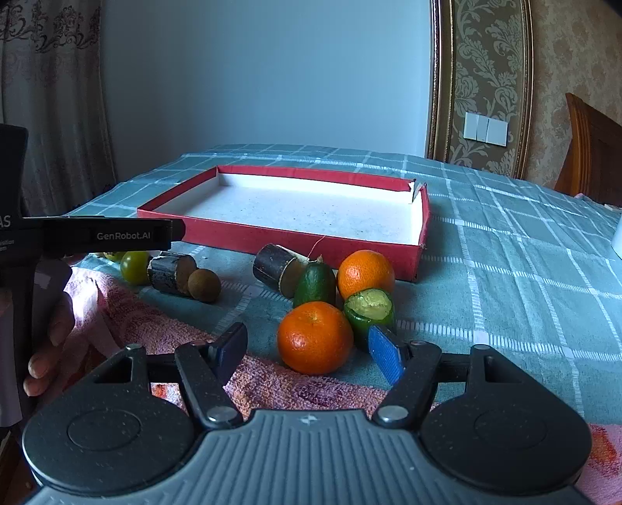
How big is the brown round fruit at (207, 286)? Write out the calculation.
Real size ≈ 2.8 cm
Edges: (187, 280), (221, 291)
Size in the image = √((221 − 187)² + (291 − 280)²) = 36 px
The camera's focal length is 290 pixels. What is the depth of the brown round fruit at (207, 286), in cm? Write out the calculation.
Depth = focal length × real size ÷ size in the image = 290 × 2.8 ÷ 36 = 22.6 cm
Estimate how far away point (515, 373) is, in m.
0.064
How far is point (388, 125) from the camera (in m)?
0.874
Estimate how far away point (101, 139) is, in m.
0.901
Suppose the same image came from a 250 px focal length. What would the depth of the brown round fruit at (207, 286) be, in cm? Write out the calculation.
Depth = focal length × real size ÷ size in the image = 250 × 2.8 ÷ 36 = 19.4 cm
